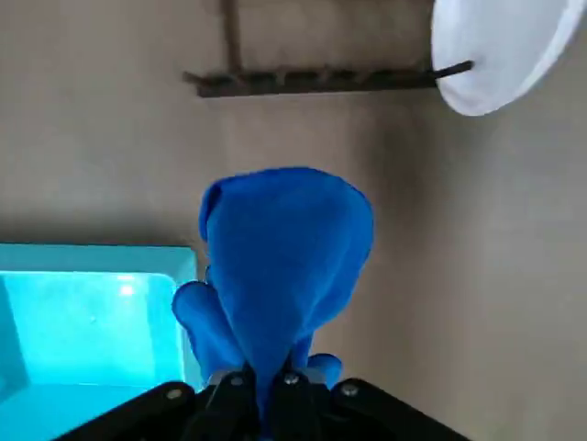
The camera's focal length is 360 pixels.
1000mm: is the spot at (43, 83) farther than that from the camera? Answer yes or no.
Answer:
No.
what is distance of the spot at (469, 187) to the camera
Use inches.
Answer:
16.9in.
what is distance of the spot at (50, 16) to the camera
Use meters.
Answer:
0.384m.
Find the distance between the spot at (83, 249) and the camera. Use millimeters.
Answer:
435mm.
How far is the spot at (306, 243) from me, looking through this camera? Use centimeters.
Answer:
15.3cm.
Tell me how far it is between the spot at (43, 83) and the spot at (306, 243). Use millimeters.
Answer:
420mm.
